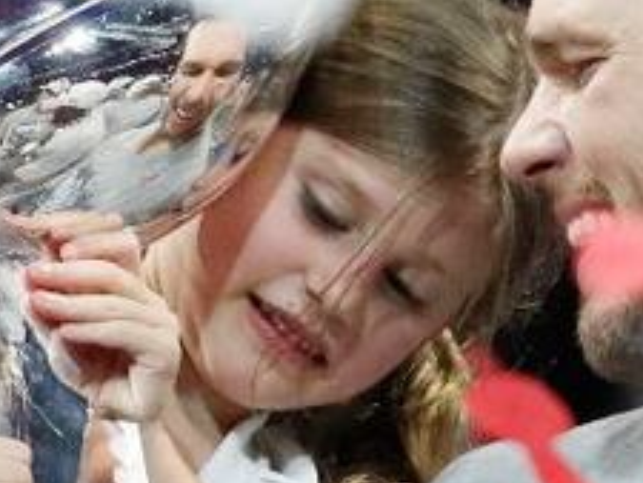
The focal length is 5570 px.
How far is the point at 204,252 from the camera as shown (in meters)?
4.00

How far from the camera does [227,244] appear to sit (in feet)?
13.0

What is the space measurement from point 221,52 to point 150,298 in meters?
0.21

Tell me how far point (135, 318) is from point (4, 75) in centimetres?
16

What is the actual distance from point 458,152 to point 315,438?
27cm

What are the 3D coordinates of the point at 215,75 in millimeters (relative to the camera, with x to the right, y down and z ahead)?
(-65, -102, 3442)

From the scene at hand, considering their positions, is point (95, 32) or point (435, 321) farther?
point (435, 321)

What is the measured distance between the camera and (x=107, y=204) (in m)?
3.32

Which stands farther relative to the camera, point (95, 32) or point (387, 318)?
point (387, 318)

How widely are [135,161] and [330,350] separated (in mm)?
644

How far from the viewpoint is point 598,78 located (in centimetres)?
359

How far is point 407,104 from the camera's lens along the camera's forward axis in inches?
158

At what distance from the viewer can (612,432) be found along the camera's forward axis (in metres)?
3.73

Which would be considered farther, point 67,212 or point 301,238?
point 301,238

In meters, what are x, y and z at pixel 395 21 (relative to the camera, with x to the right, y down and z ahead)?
(0.05, -0.16, 4.10)

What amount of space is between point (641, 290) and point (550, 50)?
0.81 ft

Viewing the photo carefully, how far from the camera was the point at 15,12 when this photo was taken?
3.29m

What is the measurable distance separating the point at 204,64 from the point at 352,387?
628mm

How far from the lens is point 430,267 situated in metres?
3.96

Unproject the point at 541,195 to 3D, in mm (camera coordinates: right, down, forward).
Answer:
(159, -33, 4030)

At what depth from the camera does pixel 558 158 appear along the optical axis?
3.56m
